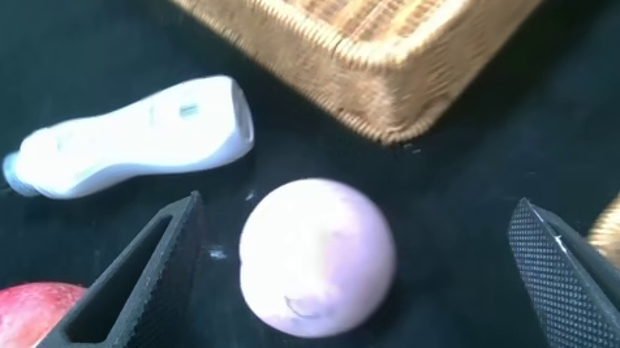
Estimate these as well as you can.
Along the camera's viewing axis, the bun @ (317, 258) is 156 millimeters out.
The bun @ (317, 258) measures 64 millimeters across.
